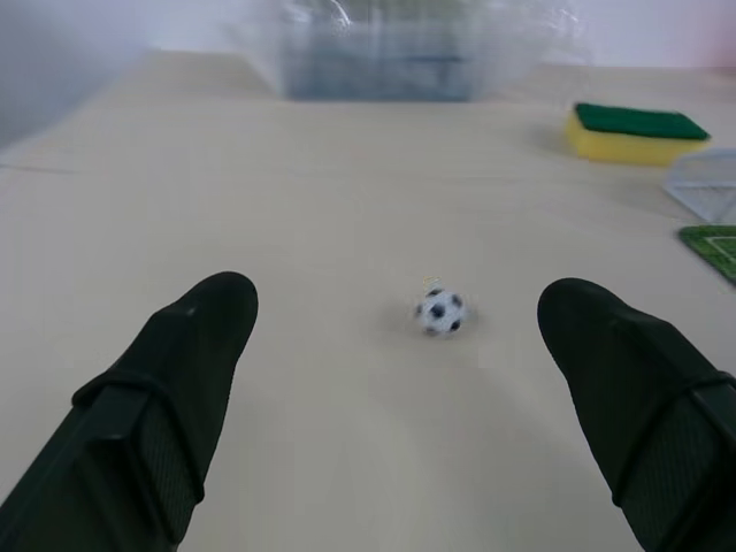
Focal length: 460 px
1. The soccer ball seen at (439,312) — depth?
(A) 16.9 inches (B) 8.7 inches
B
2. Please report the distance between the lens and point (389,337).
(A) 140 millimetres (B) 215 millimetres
B
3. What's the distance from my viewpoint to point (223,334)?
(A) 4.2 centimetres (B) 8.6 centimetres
B
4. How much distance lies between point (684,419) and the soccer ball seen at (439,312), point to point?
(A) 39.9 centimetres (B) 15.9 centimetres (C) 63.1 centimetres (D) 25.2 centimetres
B
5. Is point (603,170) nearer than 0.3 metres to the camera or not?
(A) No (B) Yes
A
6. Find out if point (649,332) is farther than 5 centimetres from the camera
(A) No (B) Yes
B
